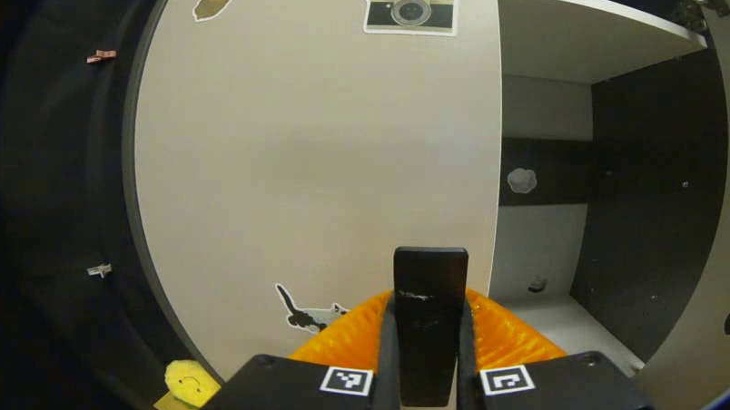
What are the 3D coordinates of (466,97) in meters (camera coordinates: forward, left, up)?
(0.124, -0.048, 0.058)

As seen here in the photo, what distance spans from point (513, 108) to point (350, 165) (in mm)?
357

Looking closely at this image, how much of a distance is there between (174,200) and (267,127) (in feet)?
0.319

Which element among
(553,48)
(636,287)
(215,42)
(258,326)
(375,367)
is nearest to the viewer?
(375,367)

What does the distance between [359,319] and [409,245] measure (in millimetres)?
52

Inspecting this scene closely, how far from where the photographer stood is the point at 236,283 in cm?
18.0

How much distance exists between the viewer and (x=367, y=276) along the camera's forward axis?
0.158m

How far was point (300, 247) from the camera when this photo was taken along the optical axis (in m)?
0.161

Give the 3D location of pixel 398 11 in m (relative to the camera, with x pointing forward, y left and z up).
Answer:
(0.118, -0.012, 0.112)

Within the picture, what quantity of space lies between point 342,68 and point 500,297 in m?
0.505

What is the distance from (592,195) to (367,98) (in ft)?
1.474

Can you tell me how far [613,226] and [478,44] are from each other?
39.1 centimetres

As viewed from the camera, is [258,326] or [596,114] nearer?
[258,326]

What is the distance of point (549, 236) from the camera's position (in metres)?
0.420

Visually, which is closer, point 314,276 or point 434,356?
point 434,356

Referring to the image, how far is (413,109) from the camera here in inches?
5.13

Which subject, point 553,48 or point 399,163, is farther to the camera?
point 553,48

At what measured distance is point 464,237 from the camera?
0.142 meters

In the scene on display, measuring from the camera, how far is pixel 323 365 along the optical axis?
76mm

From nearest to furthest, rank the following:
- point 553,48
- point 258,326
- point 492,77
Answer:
point 492,77 < point 258,326 < point 553,48

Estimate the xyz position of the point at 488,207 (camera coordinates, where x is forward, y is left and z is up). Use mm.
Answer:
(136, -61, -3)

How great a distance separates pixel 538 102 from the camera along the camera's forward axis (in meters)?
0.363

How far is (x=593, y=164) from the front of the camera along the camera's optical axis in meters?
0.365
